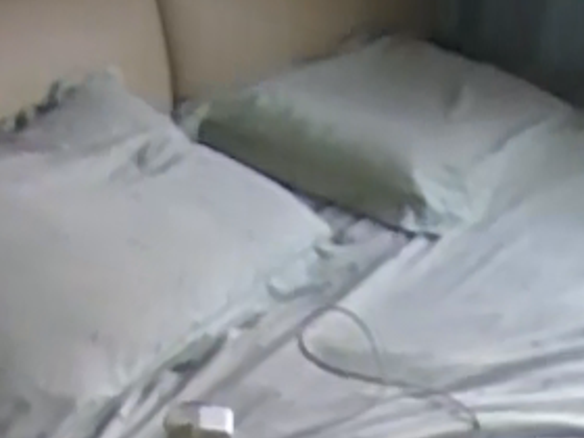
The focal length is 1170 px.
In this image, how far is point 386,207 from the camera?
6.984ft

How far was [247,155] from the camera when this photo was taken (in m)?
2.259

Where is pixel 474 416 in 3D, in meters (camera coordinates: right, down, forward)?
(0.226, 0.244, 1.424)

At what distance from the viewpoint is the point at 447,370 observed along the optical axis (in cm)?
152.7

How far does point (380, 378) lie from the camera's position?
1.514m

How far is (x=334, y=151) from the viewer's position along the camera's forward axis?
2.151m

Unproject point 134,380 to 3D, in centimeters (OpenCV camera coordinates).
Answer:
(-19.1, 19.8, 144.4)

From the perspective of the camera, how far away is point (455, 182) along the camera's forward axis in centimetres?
224.1

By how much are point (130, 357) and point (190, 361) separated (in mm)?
151

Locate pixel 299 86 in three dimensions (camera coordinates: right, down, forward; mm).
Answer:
(20, -322, 2896)

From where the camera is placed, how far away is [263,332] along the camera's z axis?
1.623 metres

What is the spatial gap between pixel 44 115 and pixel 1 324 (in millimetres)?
755

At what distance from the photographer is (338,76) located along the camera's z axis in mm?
2691

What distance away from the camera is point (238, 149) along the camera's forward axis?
7.532 feet
